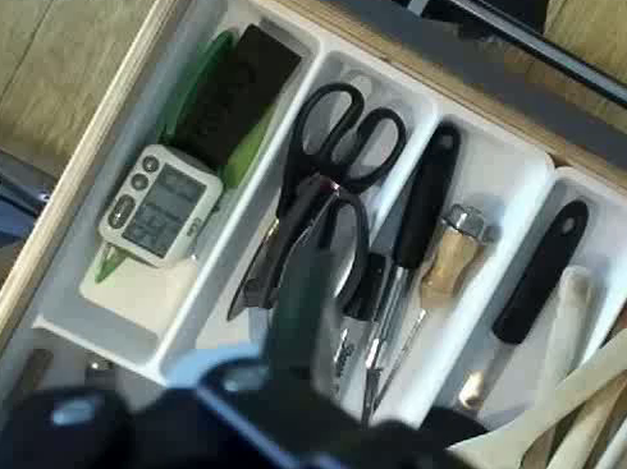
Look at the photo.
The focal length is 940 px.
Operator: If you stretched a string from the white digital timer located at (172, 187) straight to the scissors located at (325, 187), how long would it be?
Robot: 11.0 centimetres
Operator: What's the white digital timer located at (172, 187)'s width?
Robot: 6.3 centimetres
